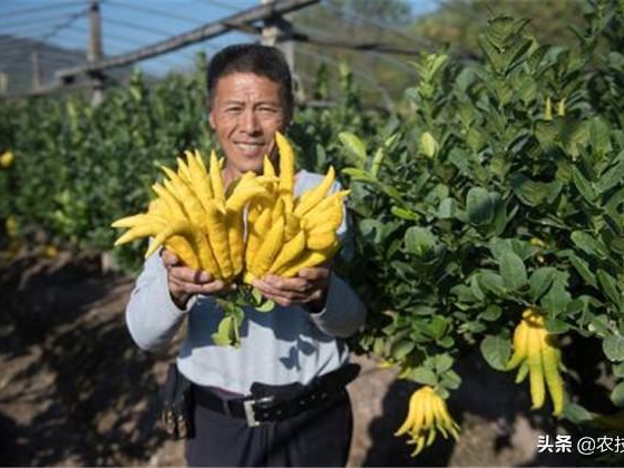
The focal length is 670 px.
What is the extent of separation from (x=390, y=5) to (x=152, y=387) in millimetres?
27911

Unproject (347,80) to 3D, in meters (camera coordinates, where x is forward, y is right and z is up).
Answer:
(3.74, 0.20, 0.85)

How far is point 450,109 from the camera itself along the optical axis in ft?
6.42

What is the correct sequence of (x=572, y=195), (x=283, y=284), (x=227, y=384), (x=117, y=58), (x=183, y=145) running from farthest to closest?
1. (x=117, y=58)
2. (x=183, y=145)
3. (x=227, y=384)
4. (x=572, y=195)
5. (x=283, y=284)

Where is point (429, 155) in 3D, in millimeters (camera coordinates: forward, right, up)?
(1575, 276, 184)

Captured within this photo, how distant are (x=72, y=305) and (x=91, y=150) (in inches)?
51.5

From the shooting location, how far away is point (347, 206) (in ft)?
5.76

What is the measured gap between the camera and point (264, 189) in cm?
112

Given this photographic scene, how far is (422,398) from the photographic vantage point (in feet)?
5.55

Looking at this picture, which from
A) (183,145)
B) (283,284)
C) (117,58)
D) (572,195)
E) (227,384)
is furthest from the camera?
(117,58)

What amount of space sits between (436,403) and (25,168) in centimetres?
679

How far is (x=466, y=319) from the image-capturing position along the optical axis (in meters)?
1.55

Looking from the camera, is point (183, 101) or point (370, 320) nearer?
point (370, 320)

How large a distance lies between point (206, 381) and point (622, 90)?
131cm

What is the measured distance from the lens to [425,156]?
1.61 metres

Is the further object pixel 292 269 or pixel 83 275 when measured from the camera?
pixel 83 275

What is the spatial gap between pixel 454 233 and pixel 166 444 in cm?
243

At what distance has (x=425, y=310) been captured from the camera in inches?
61.6

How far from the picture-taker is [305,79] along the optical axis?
8168mm

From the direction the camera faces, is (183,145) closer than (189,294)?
No

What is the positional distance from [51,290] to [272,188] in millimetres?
5429

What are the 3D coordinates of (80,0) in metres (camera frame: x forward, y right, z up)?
(7.47, -2.54, 2.57)

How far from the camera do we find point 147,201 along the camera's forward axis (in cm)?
411
